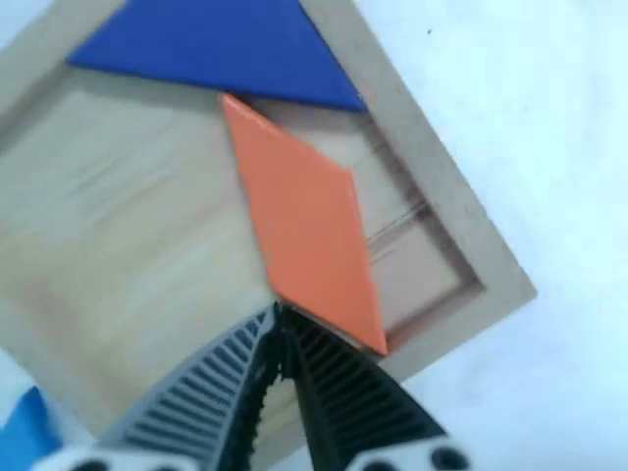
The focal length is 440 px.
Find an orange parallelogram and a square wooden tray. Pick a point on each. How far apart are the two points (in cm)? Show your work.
Orange parallelogram: pixel (309, 246), depth ≈ 10.9 cm
Square wooden tray: pixel (444, 187), depth ≈ 10.3 cm
Difference in the image plane ≈ 3.4 cm
Depth difference = 10.9 - 10.3 = 0.6 cm
Distance = √(difference in the image plane² + depth difference²) = √(3.4² + 0.6²) = 3.5 cm
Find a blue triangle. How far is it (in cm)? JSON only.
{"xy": [211, 50], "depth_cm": 9.3}
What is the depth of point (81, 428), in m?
0.128
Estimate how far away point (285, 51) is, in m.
0.092
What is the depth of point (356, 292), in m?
0.113
